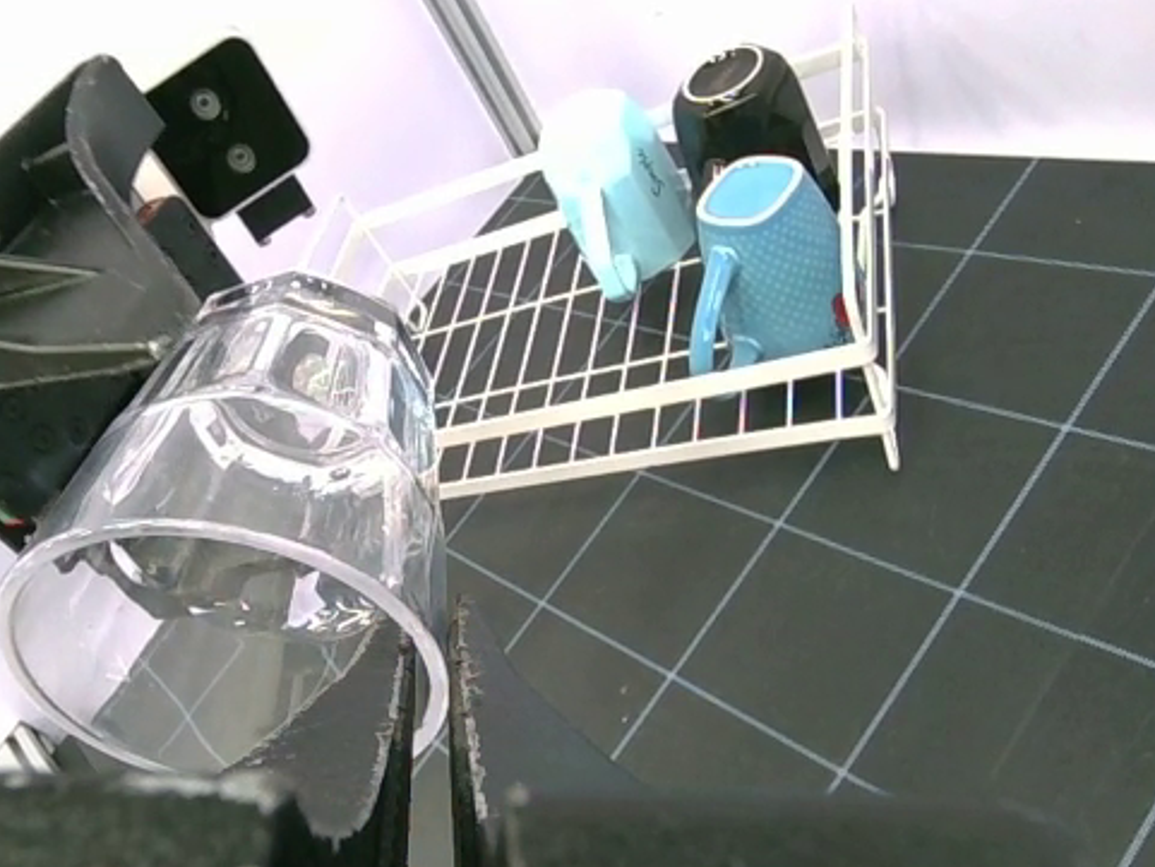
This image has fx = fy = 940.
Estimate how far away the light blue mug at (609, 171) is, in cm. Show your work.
Physical size ≈ 12.4 cm
Endpoints: (572, 100), (661, 270)
Size in pixels = √((661 − 572)² + (270 − 100)²) = 192 px
Depth = focal length × physical size ÷ size in pixels = 940 × 12.4 ÷ 192 = 60.7 cm
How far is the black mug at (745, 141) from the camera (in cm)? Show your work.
Physical size ≈ 7.5 cm
Endpoints: (683, 163), (813, 119)
Size in pixels = √((813 − 683)² + (163 − 119)²) = 137 px
Depth = focal length × physical size ÷ size in pixels = 940 × 7.5 ÷ 137 = 51.5 cm
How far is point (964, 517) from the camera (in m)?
0.481
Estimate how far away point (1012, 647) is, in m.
0.433
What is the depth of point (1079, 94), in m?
0.555
